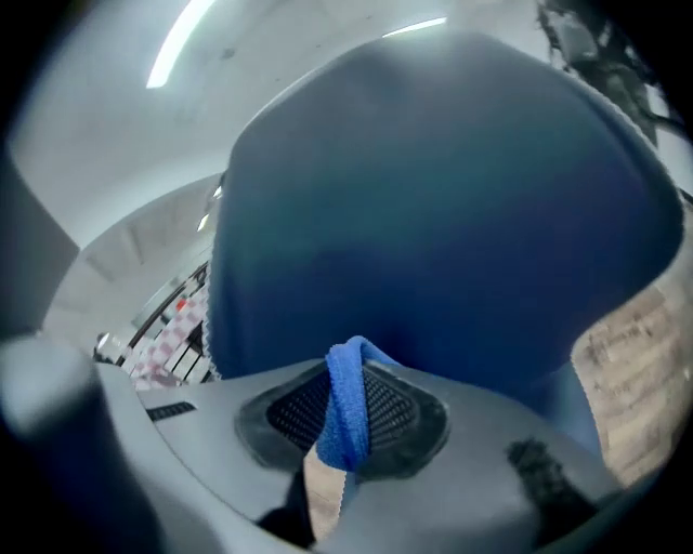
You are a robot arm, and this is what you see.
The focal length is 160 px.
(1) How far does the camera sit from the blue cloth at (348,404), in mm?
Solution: About 87 millimeters.
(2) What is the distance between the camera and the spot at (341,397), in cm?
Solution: Depth: 8.9 centimeters.
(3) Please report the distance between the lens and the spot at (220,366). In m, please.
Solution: Approximately 0.118 meters.
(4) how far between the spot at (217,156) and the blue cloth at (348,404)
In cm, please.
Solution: My estimate is 384.5 centimeters.
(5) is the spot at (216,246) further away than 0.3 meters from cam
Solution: No
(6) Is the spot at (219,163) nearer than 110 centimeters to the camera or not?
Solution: No
